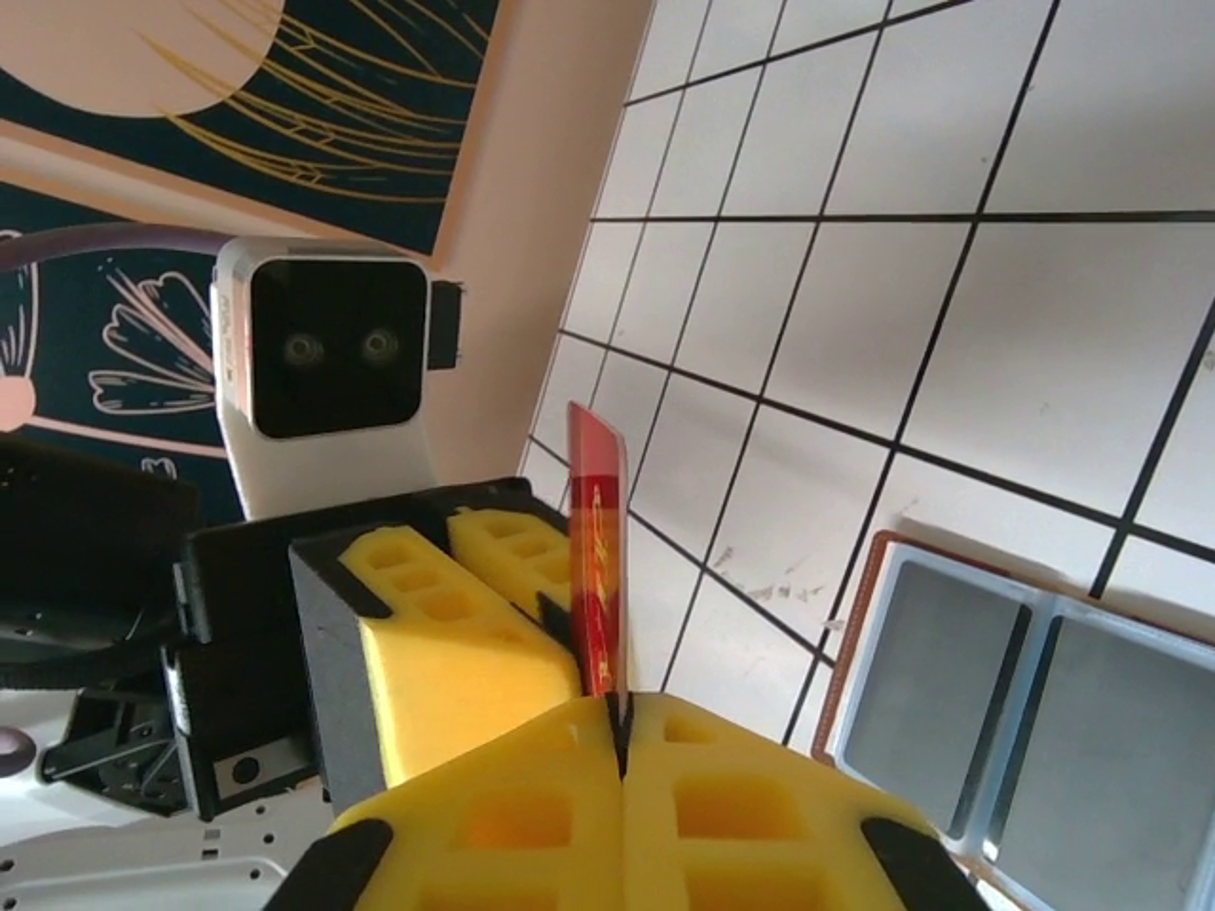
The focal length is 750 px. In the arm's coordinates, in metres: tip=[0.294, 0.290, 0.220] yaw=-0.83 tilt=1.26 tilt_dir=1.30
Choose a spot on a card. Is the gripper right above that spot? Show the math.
Card: pixel (600, 549)
Where the gripper would land: right of the picture
Gap right in the picture ≈ 0.012 m, after correcting for the viewing angle (in raw pixels, the point is left of the landing spot)
Gap up in the picture ≈ 0.019 m
Picture right, in the arm's axes = (cos(yaw), sin(yaw)) = (cos(-0.83), sin(-0.83)) = (0.675, -0.738)
Picture up, in the arm's axes = (-sin(yaw), cos(yaw)) = (0.738, 0.675)
Move = gap right × picture right + gap up × picture up = 0.012 × (0.675, -0.738) + 0.019 × (0.738, 0.675) = (0.022, 0.004) m
Target = tip + move = (0.294, 0.290) + (0.022, 0.004) = (0.316, 0.294) m
Distance to move = √(0.022² + 0.004²) = 0.022 m
Lined up (within 0.02 m)? 0.022 ≥ 0.02, so no
